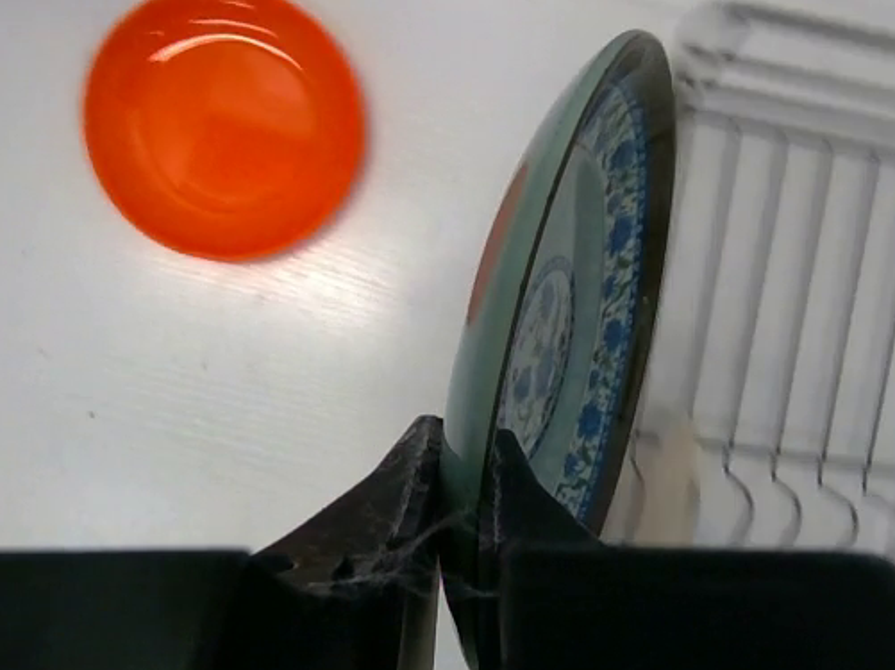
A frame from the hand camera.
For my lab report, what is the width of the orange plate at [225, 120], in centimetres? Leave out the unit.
15.1
